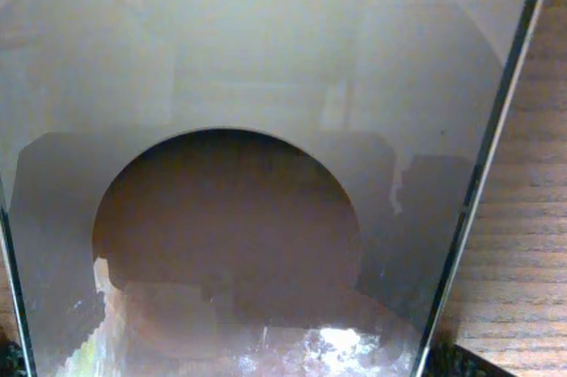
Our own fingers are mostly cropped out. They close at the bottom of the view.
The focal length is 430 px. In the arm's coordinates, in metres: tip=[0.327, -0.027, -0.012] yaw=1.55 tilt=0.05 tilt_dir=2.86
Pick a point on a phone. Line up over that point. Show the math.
Phone: pixel (232, 176)
Where the gripper would land: (218, 367)
Gap right in the picture ≈ 0.002 m
Gap up in the picture ≈ 0.046 m
Picture right, in the arm's axes = (cos(yaw), sin(yaw)) = (cos(1.55), sin(1.55)) = (0.021, 1.000)
Picture up, in the arm's axes = (-sin(yaw), cos(yaw)) = (-1.000, 0.021)
Move = gap right * picture right + gap up * picture up = 0.002 * (0.021, 1.000) + 0.046 * (-1.000, 0.021) = (-0.046, 0.003) m
New position = tip + move = (0.327, -0.027) + (-0.046, 0.003) = (0.281, -0.024) m
Distance to move = sqrt((-0.046)^2 + 0.003^2) = 0.046 m
Lined up already (within 0.02 m)? 0.046 >= 0.02, so no
